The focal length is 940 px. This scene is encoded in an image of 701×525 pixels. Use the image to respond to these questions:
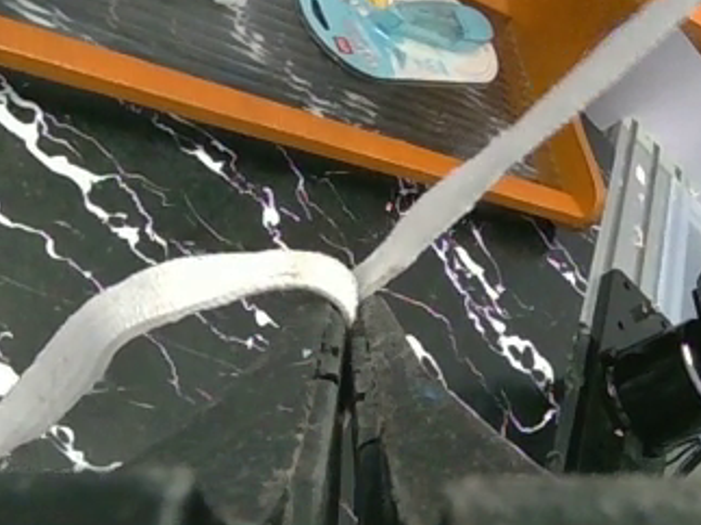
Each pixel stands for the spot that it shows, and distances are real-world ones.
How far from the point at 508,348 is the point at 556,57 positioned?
0.22 m

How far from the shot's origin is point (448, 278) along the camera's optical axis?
1.694ft

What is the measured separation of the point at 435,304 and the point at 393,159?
0.261ft

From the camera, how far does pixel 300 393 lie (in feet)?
0.33

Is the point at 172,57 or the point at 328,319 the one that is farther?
the point at 172,57

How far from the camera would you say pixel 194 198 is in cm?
42.0

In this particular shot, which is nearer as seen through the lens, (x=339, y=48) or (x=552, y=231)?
(x=339, y=48)

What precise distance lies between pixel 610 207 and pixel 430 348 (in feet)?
0.87

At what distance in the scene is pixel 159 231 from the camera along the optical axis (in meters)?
0.40

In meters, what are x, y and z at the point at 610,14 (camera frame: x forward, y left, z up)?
(0.596, -0.169, 0.161)

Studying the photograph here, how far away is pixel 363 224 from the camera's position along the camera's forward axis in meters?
0.49

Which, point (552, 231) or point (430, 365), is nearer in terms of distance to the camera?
point (430, 365)

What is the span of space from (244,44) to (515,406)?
9.34 inches

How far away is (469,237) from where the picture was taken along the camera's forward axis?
0.55 m

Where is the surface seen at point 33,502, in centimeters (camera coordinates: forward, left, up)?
(3.4, 1.1, -0.8)

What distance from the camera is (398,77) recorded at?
53.3cm

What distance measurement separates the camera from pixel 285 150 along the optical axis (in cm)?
47.4
